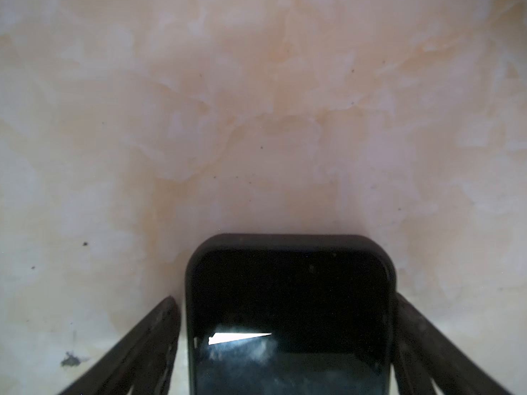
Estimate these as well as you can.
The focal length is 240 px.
how much distance between gripper fingers and the phone located at 290,300
Reply in plain English.
About 1.0 cm from the phone located at 290,300.
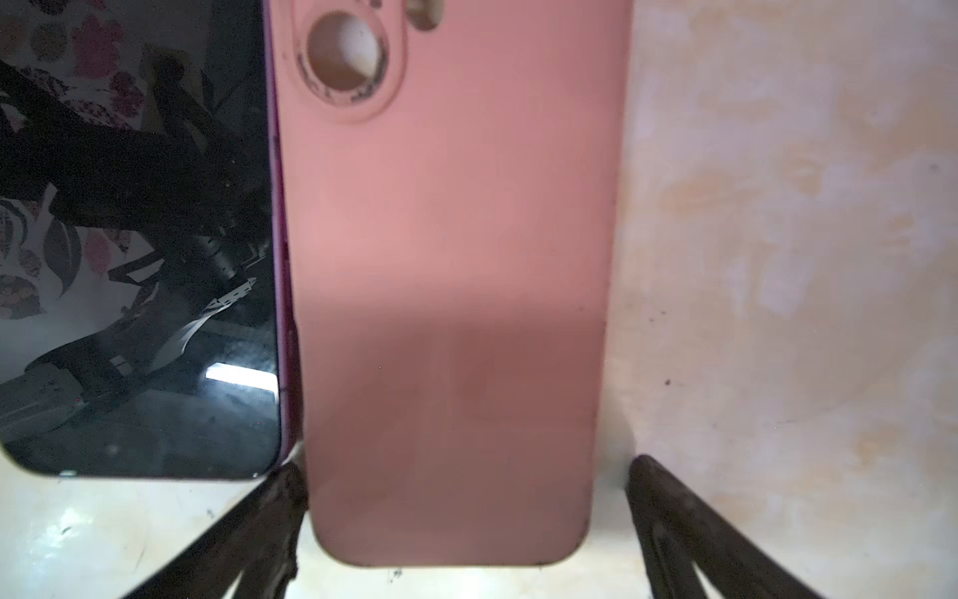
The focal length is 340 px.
how much distance between gripper fingers and the pink phone case located at 450,285
Reply in plain English.
About 5.3 cm from the pink phone case located at 450,285.
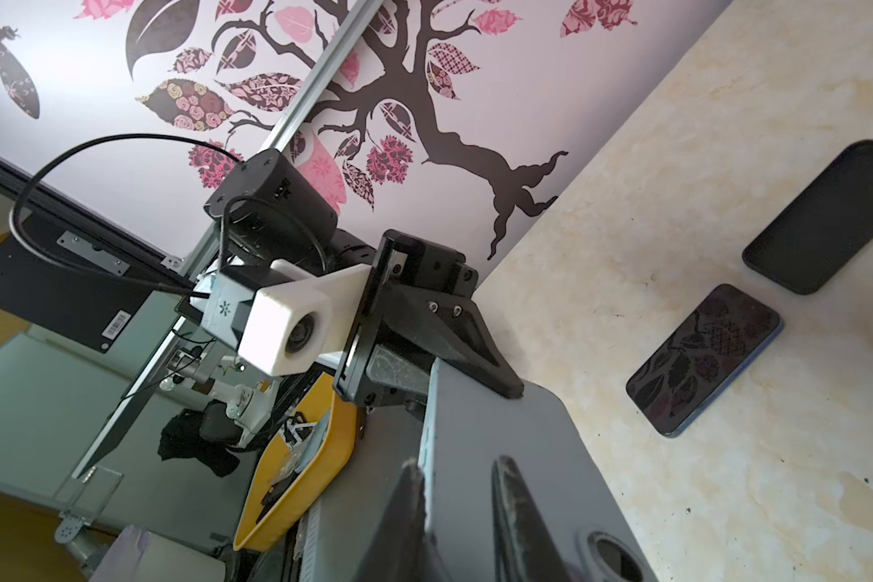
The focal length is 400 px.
how much distance between gripper fingers and the blue-edged phone located at 706,358
Reply in plain English.
About 37.8 cm from the blue-edged phone located at 706,358.
